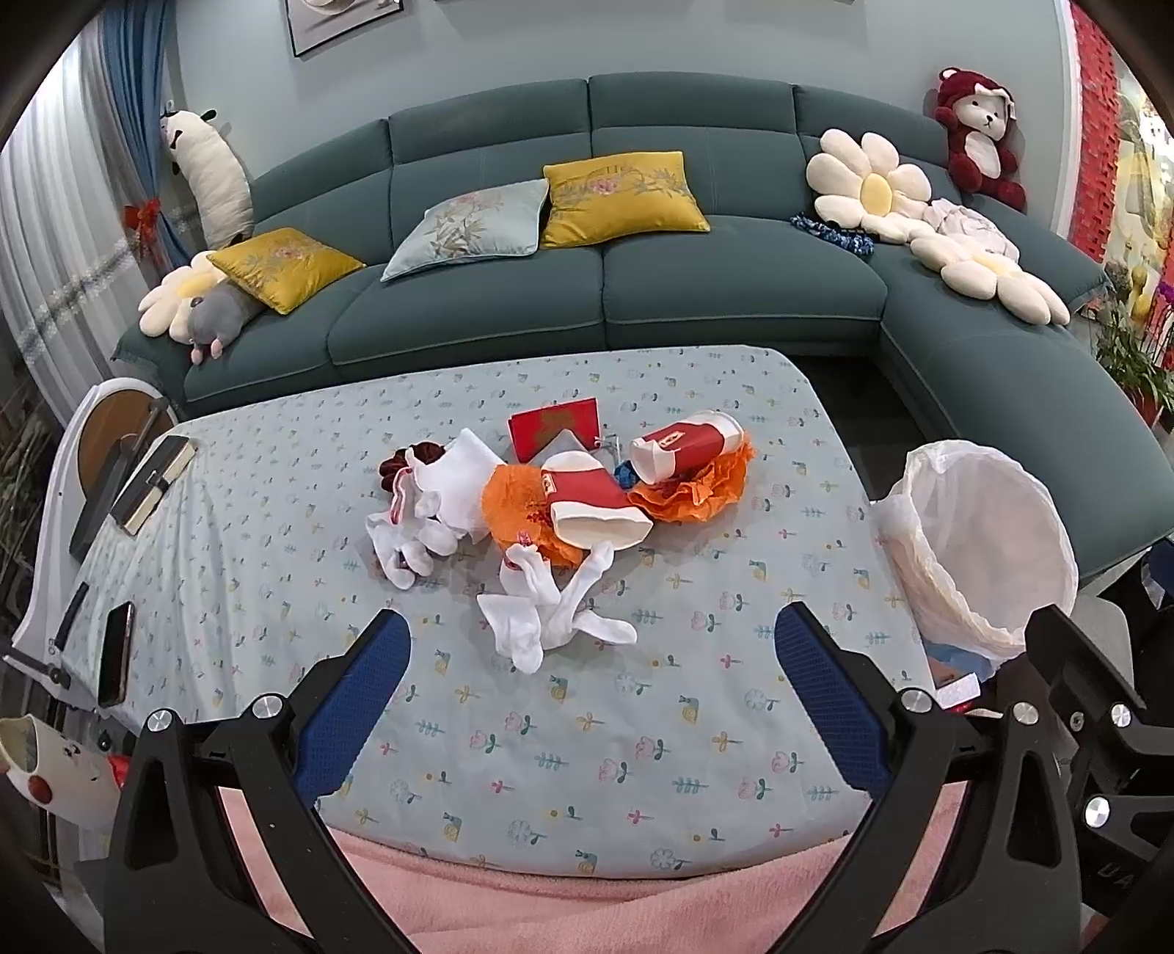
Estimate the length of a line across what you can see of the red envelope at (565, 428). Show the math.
Real span ≈ 9.3 cm
Endpoints: (512, 439), (599, 422)
Span in pixels = √((599 − 512)² + (439 − 422)²) = 89 px
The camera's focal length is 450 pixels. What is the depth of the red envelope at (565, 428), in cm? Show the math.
Distance from the camera = focal length × real span ÷ span in pixels = 450 × 9.3 ÷ 89 = 47.0 cm
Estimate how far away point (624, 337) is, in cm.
97.8
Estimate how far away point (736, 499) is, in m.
0.392
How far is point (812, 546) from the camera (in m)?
0.367
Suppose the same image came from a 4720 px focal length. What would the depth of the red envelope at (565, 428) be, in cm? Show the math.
Distance from the camera = focal length × real span ÷ span in pixels = 4720 × 9.3 ÷ 89 = 493.2 cm
